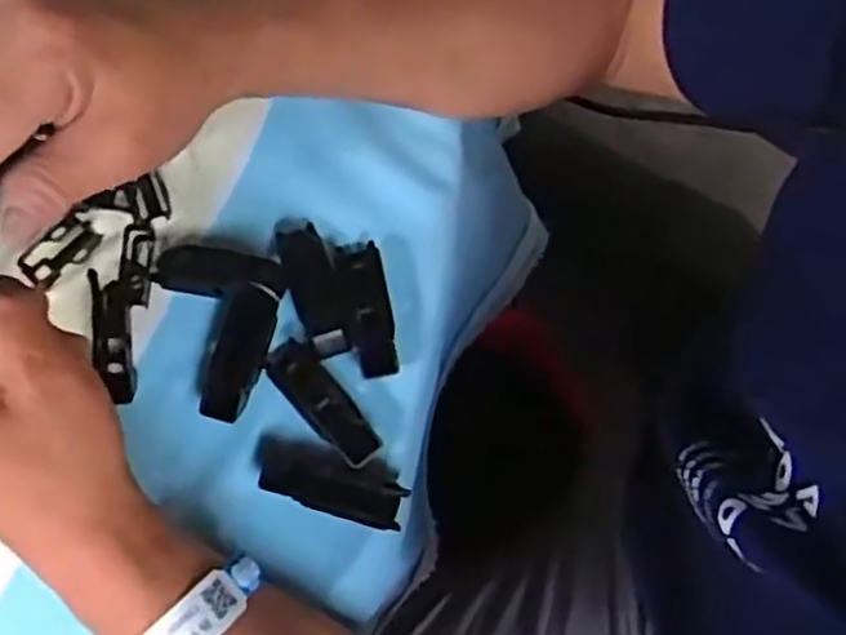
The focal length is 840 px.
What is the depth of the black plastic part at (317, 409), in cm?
39.5
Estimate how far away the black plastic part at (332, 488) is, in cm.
38.8
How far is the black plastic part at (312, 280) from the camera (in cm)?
40.9
